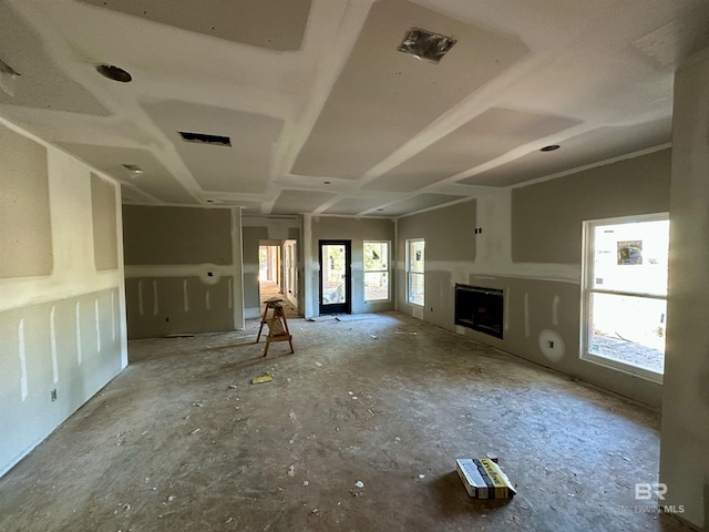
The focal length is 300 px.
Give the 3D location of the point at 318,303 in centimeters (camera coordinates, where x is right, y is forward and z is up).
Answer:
(-89, 738, -92)

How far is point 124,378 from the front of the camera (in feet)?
12.2

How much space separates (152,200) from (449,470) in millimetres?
5740

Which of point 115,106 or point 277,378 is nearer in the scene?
point 115,106

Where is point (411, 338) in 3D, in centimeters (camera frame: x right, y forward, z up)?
(104, 539, -132)

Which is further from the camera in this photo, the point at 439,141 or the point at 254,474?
the point at 439,141

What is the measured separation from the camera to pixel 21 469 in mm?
2078

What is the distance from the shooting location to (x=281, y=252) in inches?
436

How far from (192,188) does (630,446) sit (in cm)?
556

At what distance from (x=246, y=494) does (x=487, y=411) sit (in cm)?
218

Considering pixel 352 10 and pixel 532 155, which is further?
pixel 532 155

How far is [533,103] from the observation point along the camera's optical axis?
1.94 metres

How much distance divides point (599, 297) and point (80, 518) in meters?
4.85

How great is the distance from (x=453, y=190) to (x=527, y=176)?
1038 millimetres

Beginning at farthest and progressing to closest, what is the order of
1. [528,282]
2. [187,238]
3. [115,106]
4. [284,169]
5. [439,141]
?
[187,238]
[528,282]
[284,169]
[439,141]
[115,106]

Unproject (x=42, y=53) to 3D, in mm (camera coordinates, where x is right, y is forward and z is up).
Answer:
(-1497, 1426, 1018)

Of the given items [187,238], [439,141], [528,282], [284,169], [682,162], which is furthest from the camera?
[187,238]

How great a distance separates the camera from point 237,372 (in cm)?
380

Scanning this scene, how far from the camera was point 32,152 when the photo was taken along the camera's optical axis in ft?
7.74

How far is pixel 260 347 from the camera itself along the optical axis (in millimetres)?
4887

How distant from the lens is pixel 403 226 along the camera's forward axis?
755 centimetres

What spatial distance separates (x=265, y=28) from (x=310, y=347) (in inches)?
169

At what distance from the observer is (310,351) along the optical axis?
4625 millimetres
